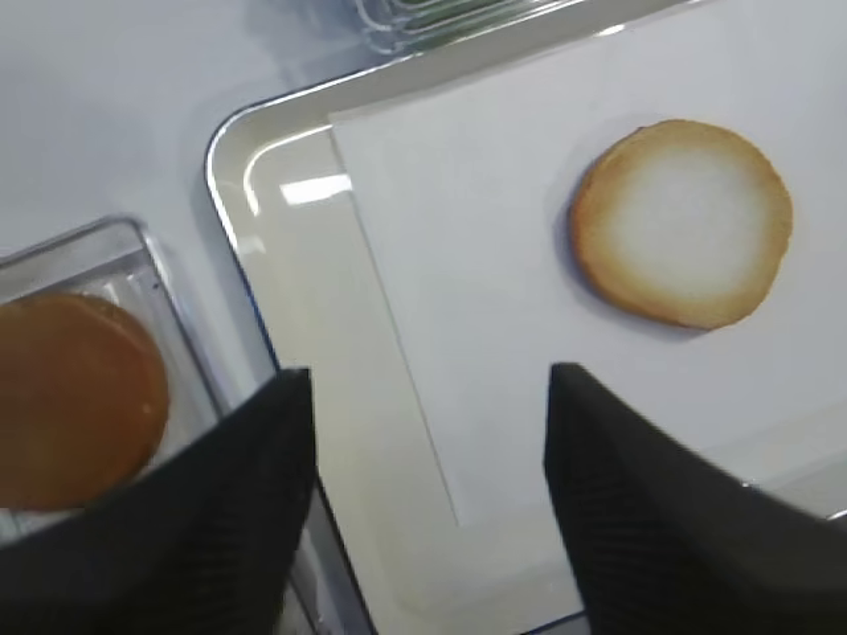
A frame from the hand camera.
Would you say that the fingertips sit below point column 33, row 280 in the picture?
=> yes
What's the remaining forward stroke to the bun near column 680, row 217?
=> about 7.1 in
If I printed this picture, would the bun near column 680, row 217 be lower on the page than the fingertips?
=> no
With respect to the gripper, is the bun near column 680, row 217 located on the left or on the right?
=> right
